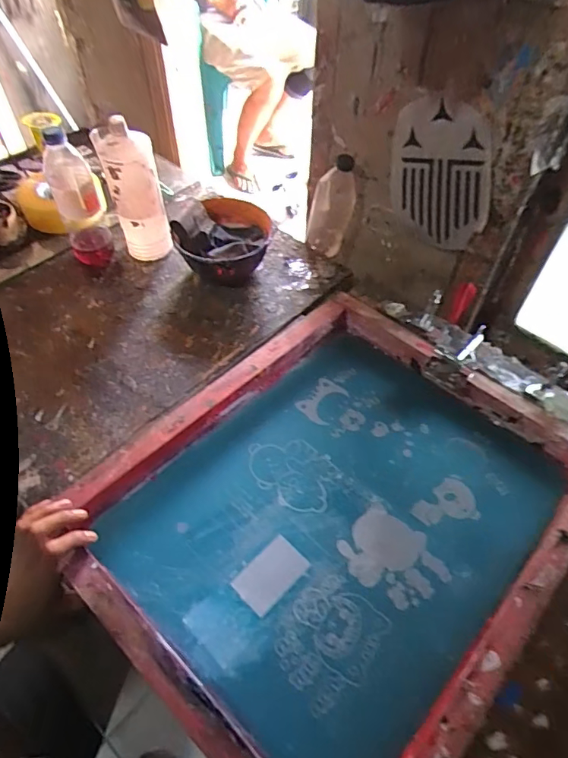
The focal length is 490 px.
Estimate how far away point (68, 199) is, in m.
0.772
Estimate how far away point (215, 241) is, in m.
0.816
